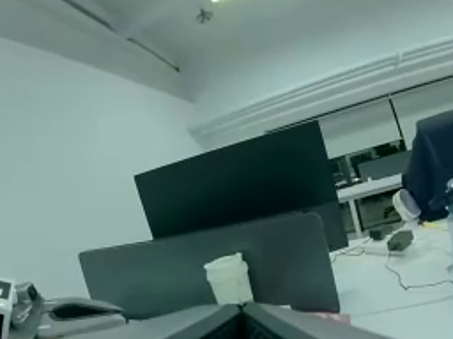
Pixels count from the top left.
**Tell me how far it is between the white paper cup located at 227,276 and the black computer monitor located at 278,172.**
Estimated: 323 mm.

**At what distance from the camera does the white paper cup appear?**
It's roughly 520 mm from the lens.

